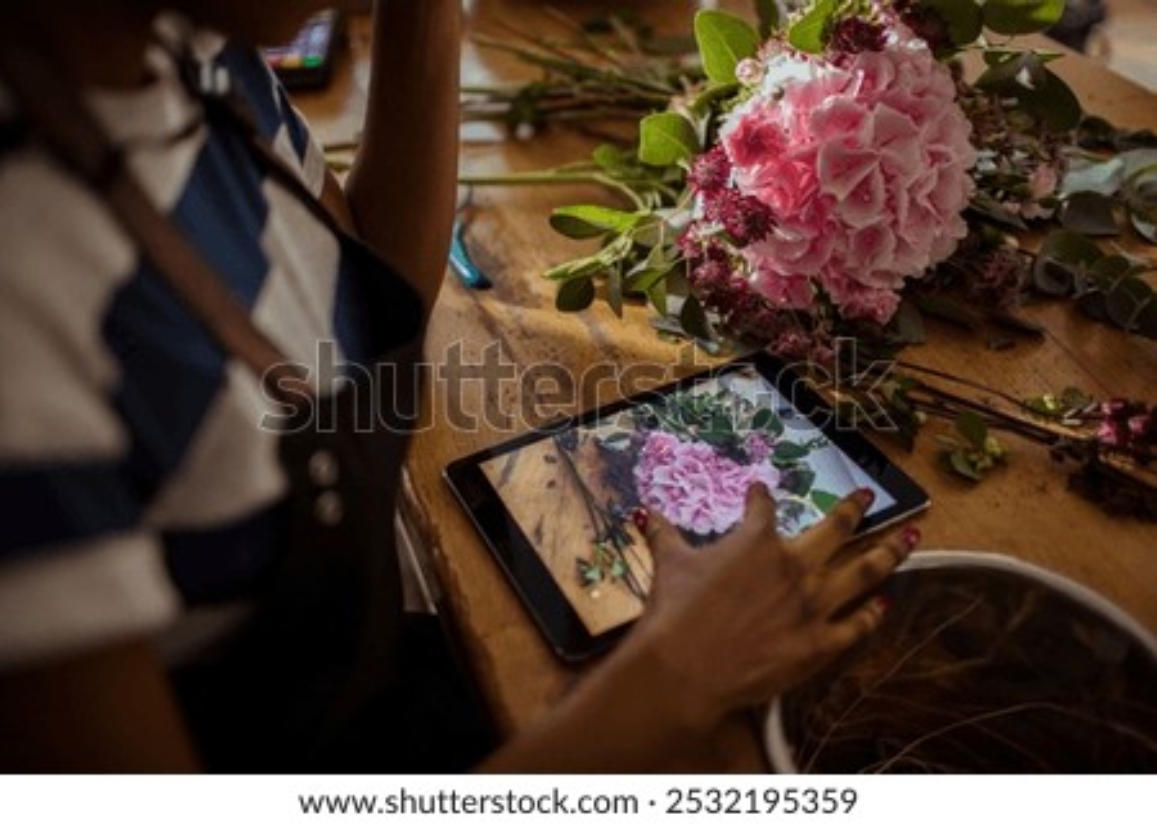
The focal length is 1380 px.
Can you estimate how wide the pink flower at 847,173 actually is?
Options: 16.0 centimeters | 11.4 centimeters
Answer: 16.0 centimeters
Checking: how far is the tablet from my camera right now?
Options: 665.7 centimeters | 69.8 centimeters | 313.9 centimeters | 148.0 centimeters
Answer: 69.8 centimeters
